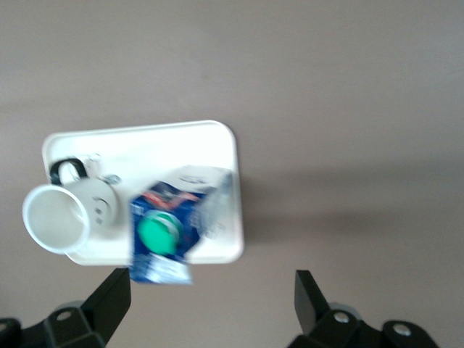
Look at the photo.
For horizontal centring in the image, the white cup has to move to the right.
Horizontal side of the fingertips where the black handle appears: left
